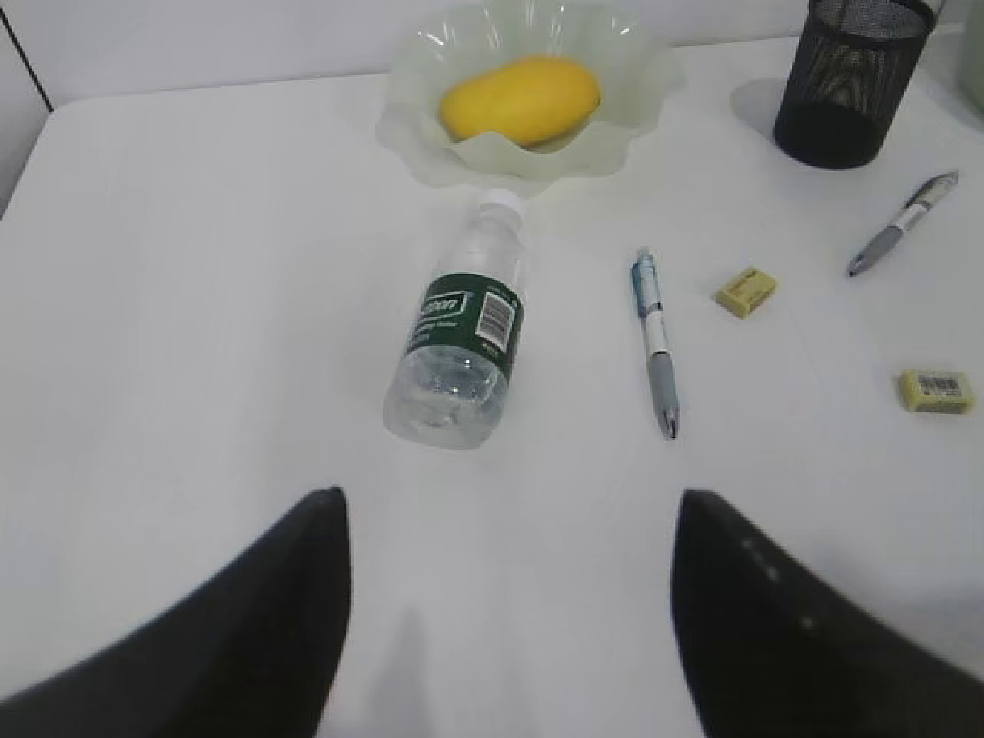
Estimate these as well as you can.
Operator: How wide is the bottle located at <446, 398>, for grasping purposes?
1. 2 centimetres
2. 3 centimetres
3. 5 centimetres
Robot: 3.
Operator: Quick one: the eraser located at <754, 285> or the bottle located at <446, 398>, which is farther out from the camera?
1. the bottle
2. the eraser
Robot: 2.
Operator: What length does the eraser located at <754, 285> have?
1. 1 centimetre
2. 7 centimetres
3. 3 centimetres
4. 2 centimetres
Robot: 3.
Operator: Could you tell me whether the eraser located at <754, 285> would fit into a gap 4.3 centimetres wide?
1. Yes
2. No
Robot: 1.
